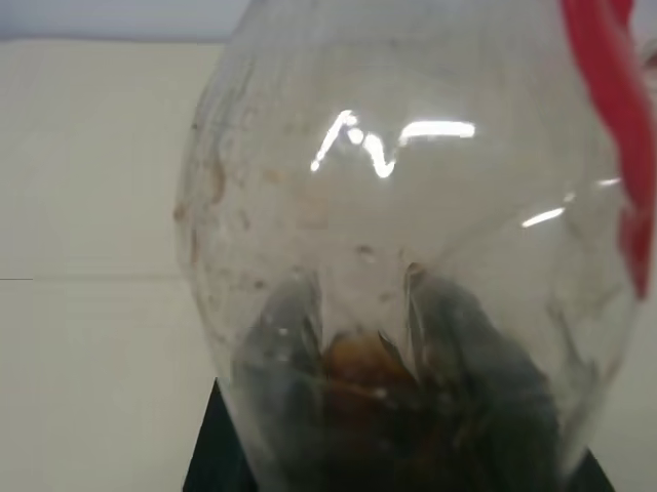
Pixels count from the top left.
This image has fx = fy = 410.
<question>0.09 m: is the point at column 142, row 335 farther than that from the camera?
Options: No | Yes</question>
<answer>Yes</answer>
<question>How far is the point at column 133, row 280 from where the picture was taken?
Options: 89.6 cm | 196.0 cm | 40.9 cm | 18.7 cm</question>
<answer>18.7 cm</answer>
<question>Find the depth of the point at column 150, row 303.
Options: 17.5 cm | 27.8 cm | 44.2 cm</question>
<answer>17.5 cm</answer>
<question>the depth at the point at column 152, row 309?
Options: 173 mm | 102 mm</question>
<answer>173 mm</answer>
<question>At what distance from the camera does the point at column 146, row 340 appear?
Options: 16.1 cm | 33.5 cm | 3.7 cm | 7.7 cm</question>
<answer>16.1 cm</answer>
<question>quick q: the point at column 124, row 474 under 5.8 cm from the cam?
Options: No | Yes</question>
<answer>No</answer>
